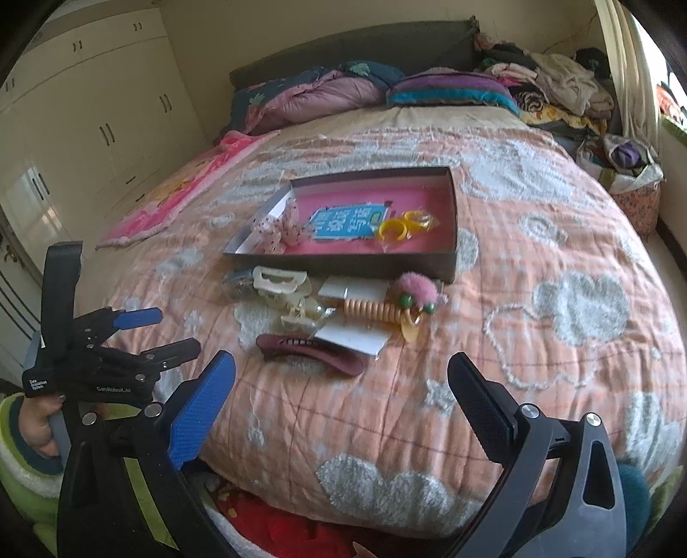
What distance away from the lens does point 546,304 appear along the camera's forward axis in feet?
0.678

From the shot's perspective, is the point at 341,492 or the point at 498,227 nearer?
the point at 341,492

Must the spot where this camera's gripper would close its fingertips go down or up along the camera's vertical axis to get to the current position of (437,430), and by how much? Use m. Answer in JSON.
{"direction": "down", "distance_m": 0.078}

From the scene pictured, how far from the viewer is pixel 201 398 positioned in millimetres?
80

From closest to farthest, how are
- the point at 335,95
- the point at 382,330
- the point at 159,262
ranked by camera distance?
the point at 382,330, the point at 159,262, the point at 335,95

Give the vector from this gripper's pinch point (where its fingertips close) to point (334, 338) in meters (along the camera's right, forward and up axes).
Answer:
(-0.007, 0.106, -0.015)

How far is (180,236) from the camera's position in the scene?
0.533 m

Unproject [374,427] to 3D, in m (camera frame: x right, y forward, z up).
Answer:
(0.026, 0.187, -0.117)

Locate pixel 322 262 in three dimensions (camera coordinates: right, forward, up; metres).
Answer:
(-0.021, 0.289, 0.022)

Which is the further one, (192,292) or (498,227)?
(192,292)

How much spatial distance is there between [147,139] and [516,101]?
2951mm

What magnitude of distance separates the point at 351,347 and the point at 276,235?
0.199 m

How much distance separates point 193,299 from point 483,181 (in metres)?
0.510

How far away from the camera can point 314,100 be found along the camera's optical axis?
114.7cm

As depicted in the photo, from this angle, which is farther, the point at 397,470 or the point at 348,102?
the point at 348,102

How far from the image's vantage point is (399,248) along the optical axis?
1.014 feet

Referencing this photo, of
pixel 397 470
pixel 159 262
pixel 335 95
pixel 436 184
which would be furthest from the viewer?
pixel 335 95

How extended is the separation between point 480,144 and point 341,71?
108.0cm

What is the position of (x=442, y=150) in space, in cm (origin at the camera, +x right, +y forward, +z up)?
(23.3, 52.4, 30.2)

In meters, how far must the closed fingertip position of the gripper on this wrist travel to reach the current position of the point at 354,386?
0.102

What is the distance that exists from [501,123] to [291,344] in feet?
3.032

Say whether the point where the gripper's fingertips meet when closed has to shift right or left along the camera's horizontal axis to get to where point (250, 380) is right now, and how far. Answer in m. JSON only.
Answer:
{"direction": "left", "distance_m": 0.093}

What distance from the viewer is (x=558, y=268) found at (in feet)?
0.742

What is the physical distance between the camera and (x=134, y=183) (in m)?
1.724

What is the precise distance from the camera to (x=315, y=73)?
3.812ft

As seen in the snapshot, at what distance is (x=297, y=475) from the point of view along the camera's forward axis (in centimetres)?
18.6
